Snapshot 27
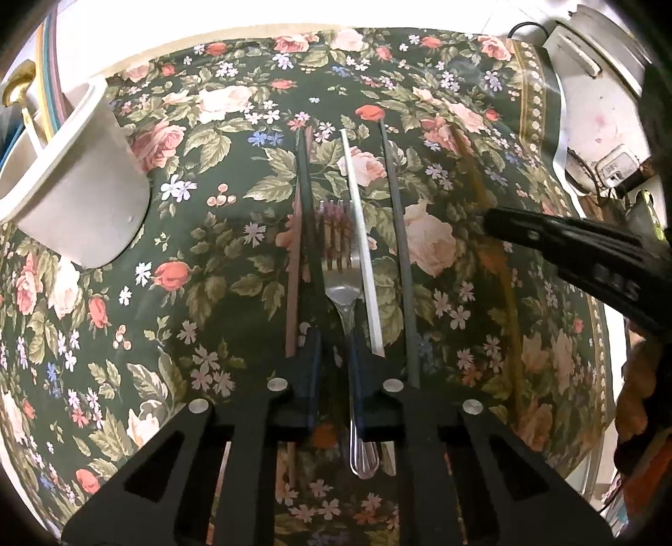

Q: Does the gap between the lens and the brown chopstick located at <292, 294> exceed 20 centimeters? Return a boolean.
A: False
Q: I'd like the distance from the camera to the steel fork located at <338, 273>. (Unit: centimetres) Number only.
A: 14.4
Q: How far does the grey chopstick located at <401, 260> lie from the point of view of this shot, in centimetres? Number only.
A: 15.5
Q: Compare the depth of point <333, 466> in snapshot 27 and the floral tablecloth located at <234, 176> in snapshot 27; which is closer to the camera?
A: point <333, 466> in snapshot 27
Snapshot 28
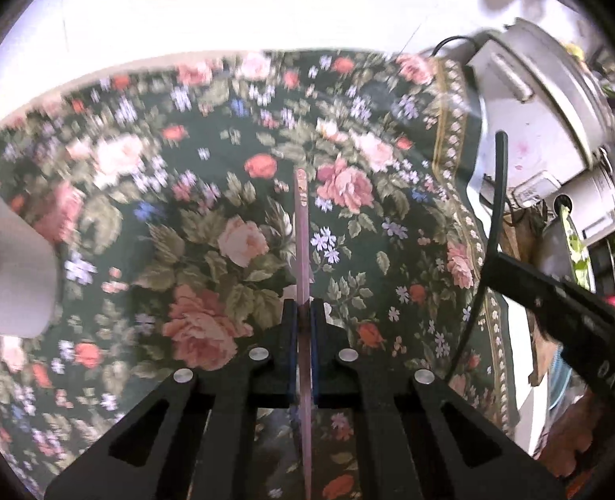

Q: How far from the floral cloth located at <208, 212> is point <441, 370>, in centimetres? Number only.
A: 24.1
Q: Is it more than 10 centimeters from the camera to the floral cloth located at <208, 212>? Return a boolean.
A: True
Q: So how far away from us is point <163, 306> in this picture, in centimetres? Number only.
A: 13.7
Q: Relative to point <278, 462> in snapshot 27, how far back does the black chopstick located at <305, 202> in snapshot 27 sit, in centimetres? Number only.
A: 5.0
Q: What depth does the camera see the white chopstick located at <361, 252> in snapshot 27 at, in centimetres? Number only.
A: 14.9
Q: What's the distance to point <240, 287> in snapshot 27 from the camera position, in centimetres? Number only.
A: 13.4
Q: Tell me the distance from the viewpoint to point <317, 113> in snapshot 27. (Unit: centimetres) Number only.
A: 18.8
